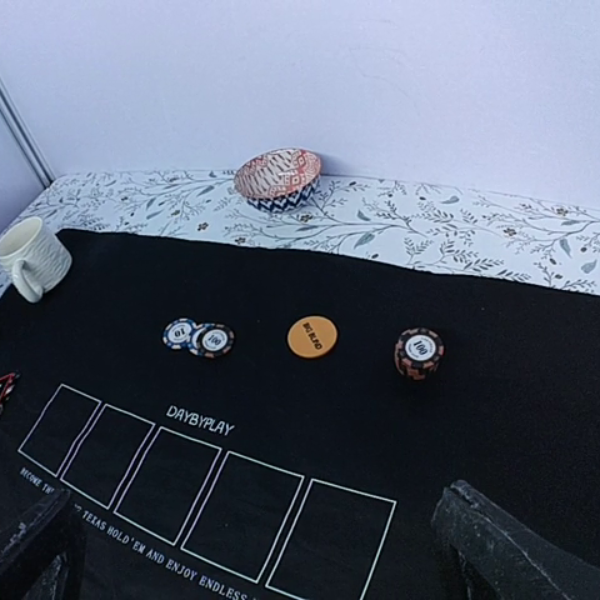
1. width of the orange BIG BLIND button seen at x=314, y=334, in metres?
~0.048 metres.
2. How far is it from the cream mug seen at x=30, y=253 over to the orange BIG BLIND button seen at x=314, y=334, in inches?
~16.0 inches.
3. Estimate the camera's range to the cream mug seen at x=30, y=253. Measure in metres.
~0.540 metres.
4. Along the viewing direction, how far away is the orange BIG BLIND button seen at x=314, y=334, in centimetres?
~41.2 centimetres.
